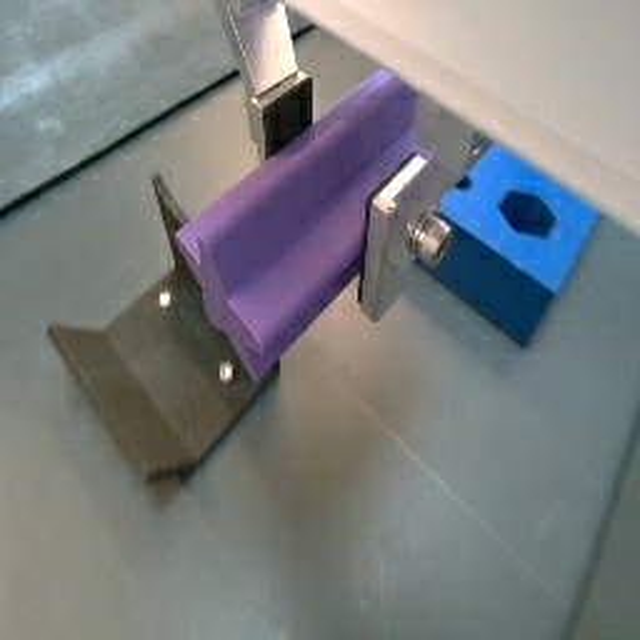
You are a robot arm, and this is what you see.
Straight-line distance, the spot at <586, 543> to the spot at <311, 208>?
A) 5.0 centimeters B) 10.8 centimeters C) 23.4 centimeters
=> C
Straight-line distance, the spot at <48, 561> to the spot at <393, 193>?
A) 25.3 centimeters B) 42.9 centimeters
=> A
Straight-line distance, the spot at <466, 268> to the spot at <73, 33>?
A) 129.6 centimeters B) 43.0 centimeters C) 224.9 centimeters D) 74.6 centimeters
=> B
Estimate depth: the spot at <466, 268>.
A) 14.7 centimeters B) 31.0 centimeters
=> B
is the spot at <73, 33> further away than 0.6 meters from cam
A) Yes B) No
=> B
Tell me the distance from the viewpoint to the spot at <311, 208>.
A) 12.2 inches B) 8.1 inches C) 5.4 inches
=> C
